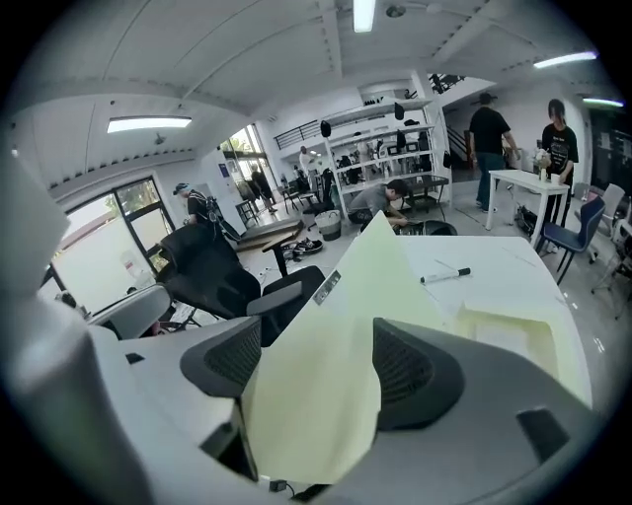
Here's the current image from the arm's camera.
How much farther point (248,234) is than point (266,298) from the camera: 11 ft.
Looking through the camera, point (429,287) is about 1 ft away.
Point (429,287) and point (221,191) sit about 16 ft from each other.
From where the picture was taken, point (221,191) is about 12 ft away.
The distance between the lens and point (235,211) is 13 ft.
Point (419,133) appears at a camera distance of 7 ft.
